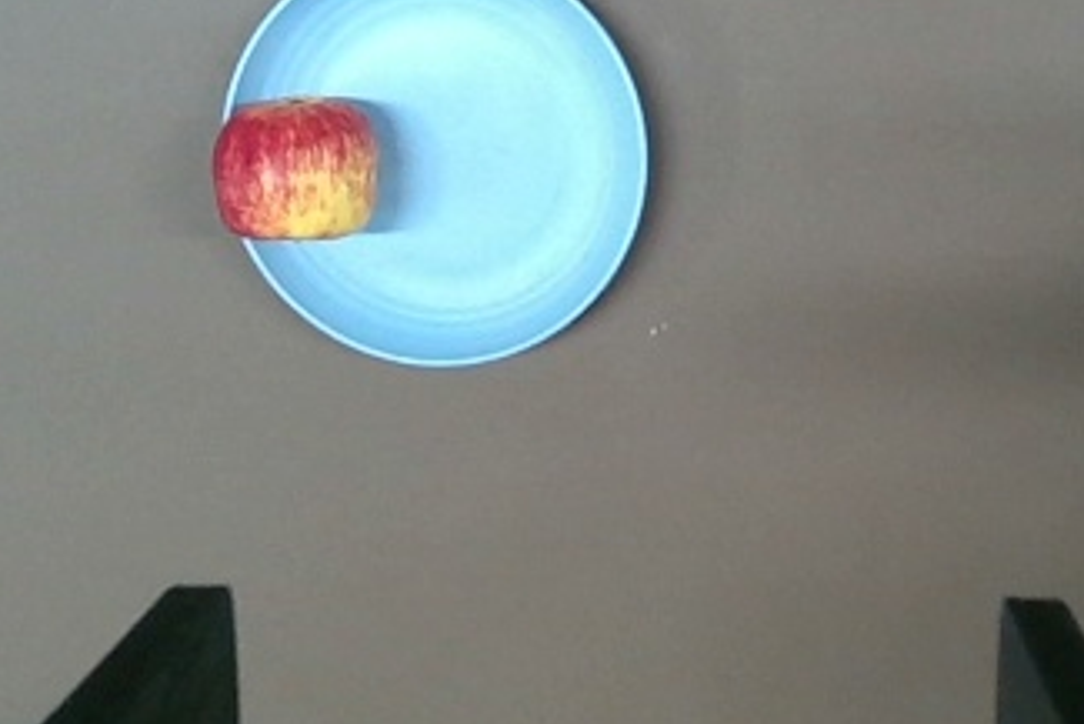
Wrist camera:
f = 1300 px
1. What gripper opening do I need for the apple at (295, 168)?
6.8 centimeters
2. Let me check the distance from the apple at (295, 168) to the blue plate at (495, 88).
10.4 centimeters
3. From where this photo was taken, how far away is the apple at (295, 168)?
55.8 centimeters
